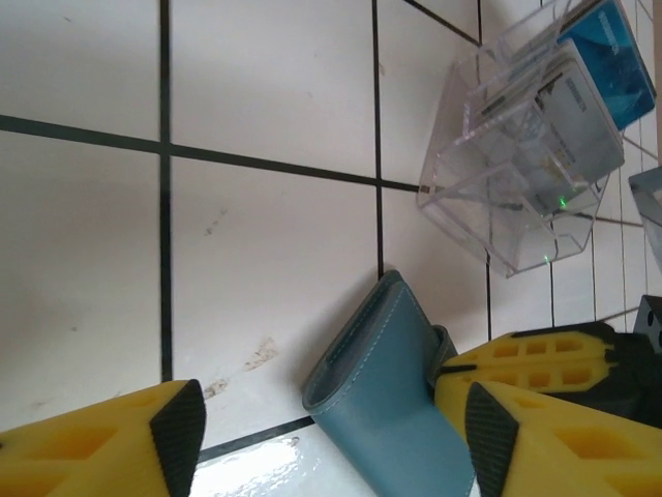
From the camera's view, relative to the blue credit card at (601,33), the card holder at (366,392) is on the left.
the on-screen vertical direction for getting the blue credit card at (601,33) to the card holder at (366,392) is down
